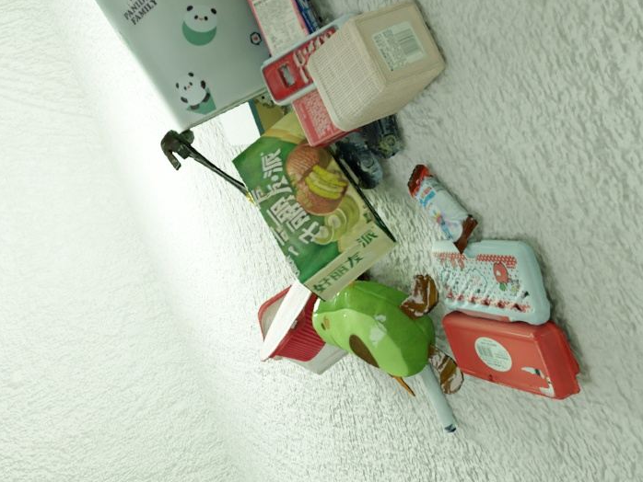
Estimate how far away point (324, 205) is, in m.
1.00
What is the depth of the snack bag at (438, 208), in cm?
88.5
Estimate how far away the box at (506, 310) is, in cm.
85.9
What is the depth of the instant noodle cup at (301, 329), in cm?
136.0
